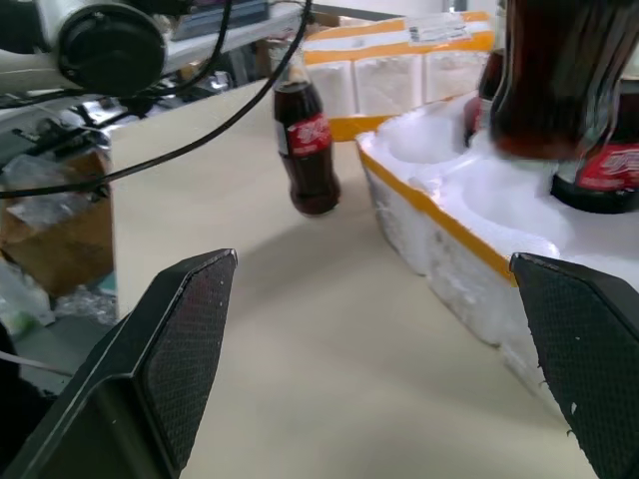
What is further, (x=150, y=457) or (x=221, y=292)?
(x=221, y=292)

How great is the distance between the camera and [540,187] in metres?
0.27

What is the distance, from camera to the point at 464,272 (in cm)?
25.0

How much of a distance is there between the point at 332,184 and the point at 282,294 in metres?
0.13

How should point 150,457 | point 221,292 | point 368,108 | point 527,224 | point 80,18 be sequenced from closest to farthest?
point 150,457, point 221,292, point 80,18, point 527,224, point 368,108

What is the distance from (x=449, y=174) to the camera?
0.869ft

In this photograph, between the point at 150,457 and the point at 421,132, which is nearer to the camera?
the point at 150,457

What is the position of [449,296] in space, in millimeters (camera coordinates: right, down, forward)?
(98, 43, 286)

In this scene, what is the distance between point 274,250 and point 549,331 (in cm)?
31.2

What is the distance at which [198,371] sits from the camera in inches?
2.91

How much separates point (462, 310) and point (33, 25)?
31.2 cm

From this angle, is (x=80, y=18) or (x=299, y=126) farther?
(x=299, y=126)

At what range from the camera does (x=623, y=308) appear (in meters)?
0.07

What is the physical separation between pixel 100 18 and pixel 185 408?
8.36 inches

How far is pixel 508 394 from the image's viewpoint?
0.25 m

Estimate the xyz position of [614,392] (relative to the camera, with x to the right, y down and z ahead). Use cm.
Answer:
(5.0, 2.6, 6.5)

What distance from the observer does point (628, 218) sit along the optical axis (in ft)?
0.82

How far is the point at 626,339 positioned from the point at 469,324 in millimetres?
226

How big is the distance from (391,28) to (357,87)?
0.12 meters

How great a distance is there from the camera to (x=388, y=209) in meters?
0.31

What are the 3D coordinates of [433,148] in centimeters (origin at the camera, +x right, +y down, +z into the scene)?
(9.9, -7.6, 32.9)

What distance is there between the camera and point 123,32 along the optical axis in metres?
0.20

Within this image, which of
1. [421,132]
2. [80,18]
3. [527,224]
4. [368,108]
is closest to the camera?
[80,18]
